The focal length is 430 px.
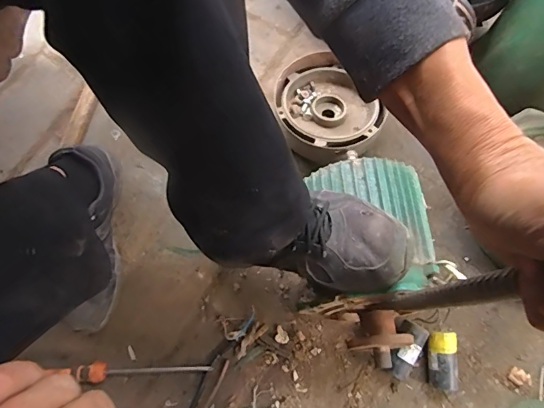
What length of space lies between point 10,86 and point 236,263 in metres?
0.561

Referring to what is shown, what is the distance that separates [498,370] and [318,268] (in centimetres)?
36.6

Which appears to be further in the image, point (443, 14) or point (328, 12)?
point (328, 12)

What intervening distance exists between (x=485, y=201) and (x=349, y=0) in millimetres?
129

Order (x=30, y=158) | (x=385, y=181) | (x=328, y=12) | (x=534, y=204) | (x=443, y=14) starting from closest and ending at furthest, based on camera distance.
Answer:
1. (x=534, y=204)
2. (x=443, y=14)
3. (x=328, y=12)
4. (x=385, y=181)
5. (x=30, y=158)

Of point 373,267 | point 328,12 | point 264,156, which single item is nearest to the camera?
point 328,12

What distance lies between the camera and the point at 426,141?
23.3 cm

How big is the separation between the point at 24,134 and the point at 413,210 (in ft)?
2.165

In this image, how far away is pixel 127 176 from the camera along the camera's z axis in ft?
2.358

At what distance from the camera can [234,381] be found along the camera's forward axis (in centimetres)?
62.7

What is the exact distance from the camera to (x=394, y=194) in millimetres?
532

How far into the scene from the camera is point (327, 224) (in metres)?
0.456

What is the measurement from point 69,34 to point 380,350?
1.476 ft

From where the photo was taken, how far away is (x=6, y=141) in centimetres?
76.0

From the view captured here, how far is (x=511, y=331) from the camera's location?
0.633 m

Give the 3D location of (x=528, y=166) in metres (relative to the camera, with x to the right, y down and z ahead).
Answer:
(0.114, -0.017, 0.188)

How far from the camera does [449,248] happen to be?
67.4 cm

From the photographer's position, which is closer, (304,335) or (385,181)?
(385,181)

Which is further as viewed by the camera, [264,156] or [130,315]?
[130,315]

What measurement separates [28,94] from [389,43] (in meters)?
0.752

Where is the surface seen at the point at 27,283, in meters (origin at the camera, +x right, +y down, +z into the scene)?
(-0.230, 0.075, 0.422)

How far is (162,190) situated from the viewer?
71.8 cm

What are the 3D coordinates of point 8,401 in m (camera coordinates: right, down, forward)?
(-0.115, 0.086, 0.197)
